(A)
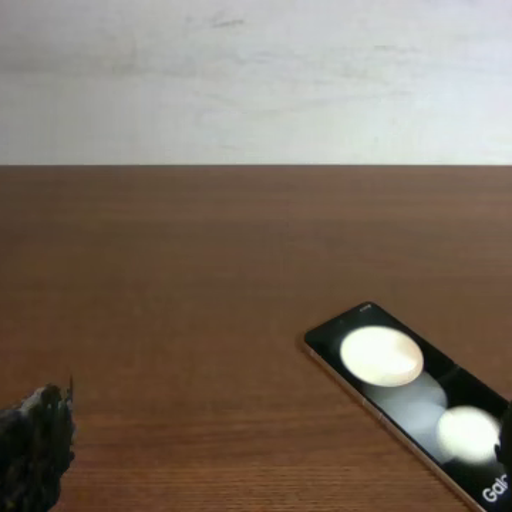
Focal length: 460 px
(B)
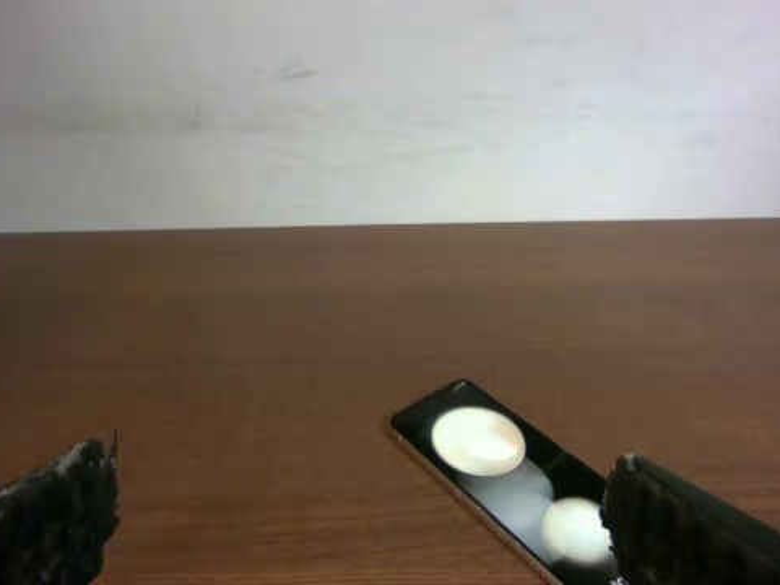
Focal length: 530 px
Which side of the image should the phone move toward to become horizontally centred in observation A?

Left.

